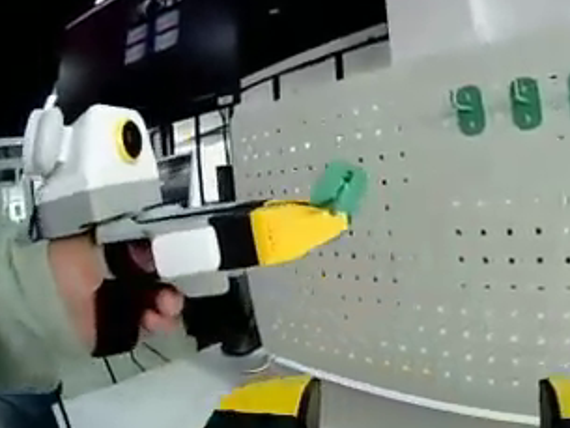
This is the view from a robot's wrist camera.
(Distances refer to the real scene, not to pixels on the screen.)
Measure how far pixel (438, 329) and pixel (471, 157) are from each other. 0.178 metres
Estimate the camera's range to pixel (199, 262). 0.184 metres
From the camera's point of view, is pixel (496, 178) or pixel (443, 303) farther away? pixel (443, 303)
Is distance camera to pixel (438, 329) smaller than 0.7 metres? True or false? true
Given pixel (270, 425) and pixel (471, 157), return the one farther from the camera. pixel (471, 157)
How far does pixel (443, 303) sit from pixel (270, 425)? 0.321 metres
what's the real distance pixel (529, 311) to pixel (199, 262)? 0.281 metres
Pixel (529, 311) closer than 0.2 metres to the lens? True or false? false
